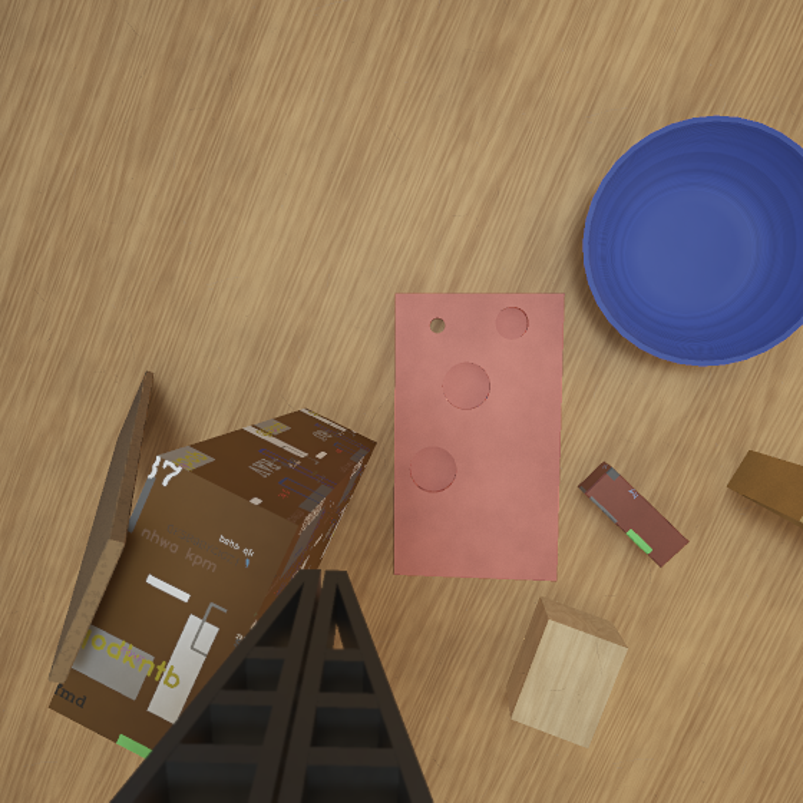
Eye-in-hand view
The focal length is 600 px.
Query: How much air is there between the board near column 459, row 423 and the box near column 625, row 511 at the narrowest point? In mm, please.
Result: 12
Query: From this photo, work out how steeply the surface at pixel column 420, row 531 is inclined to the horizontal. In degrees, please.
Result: 0
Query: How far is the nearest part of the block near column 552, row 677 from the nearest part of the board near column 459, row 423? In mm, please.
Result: 13
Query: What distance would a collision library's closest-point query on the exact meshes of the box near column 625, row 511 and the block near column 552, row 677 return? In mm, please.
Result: 49
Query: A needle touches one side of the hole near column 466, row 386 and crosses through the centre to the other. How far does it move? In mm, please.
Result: 30
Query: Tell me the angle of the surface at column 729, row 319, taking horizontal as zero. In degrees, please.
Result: 37
